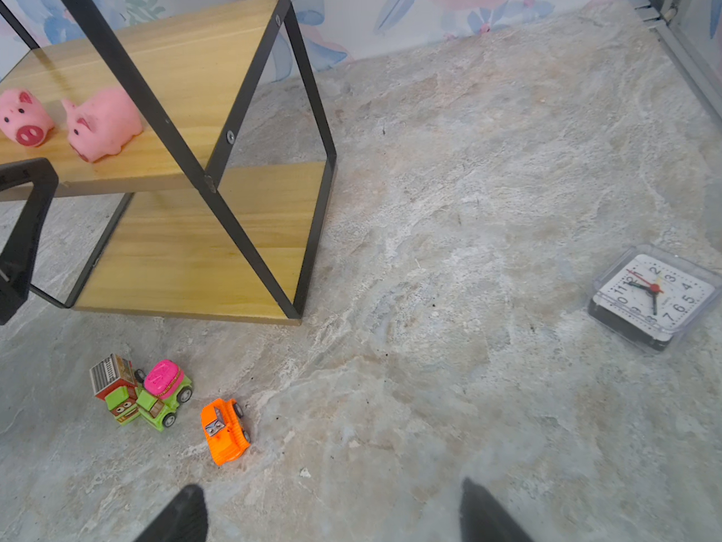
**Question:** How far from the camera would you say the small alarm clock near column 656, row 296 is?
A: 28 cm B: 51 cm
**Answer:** A

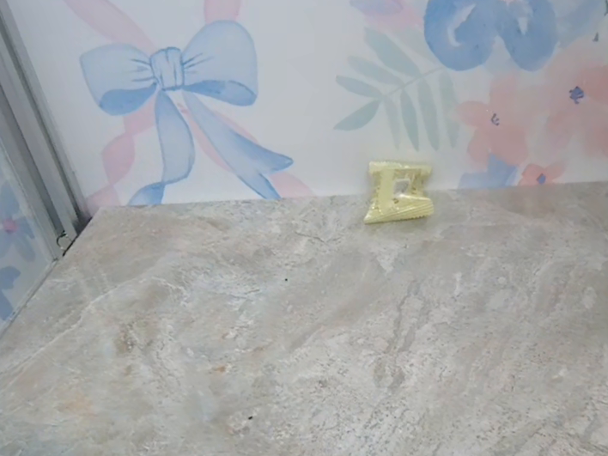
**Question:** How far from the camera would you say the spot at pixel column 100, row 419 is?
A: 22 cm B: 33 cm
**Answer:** B

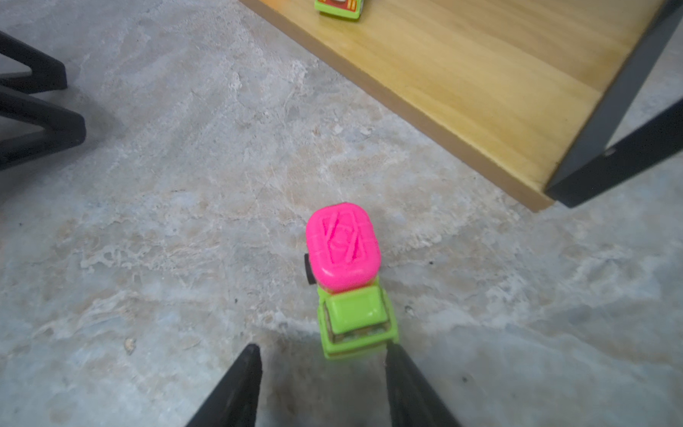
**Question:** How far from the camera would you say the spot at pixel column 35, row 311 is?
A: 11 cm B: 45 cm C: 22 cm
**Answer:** A

